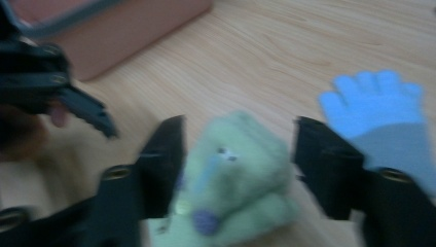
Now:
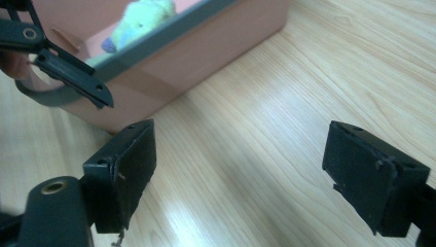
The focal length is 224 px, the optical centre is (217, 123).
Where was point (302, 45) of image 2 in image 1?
[224, 17]
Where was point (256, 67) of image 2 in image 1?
[193, 32]
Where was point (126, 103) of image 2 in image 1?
[97, 48]
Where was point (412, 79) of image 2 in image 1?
[290, 25]
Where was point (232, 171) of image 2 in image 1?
[174, 86]
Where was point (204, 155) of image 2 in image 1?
[154, 82]
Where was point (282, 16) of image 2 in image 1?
[208, 0]
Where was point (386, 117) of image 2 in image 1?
[274, 44]
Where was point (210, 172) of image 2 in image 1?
[159, 90]
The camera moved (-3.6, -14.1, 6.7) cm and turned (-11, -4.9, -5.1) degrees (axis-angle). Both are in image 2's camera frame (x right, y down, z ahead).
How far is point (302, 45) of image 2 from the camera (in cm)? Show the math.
In image 1: (224, 17)
Lens distortion: small
Without the rotation = (224, 17) rotated by (11, 4.9, 5.1) degrees = (258, -41)
Disparity in y = -41 - 45 = -86 px
Pixels from centre = -41 - 123 = -164 px
Depth = (focal length * move down - pixels from centre * move ahead) / disparity = (224 * (-14.1) - (-164) * 6.7) / (-86) = (-3158.4 - (-1098.8)) / (-86) = -2059.6 / (-86) = 23.9 cm
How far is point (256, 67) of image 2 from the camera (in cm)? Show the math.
In image 1: (193, 32)
Lens distortion: small
Without the rotation = (193, 32) rotated by (11, 4.9, 5.1) degrees = (222, -24)
Disparity in y = -24 - 67 = -91 px
Pixels from centre = -24 - 123 = -147 px
Depth = (focal length * move down - pixels from centre * move ahead) / disparity = (224 * (-14.1) - (-147) * 6.7) / (-91) = (-3158.4 - (-984.9)) / (-91) = -2173.5 / (-91) = 23.9 cm
